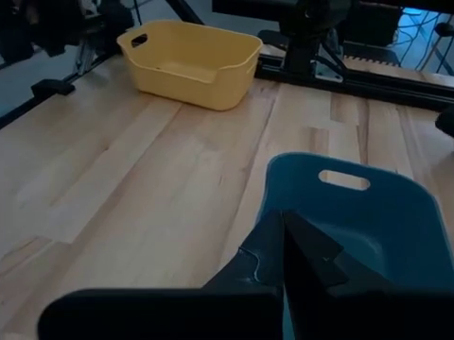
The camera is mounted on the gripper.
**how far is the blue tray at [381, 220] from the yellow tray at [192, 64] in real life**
The distance is about 16.7 inches.

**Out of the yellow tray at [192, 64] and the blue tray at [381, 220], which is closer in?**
It's the blue tray.

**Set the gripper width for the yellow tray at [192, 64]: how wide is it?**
About 8.1 inches.

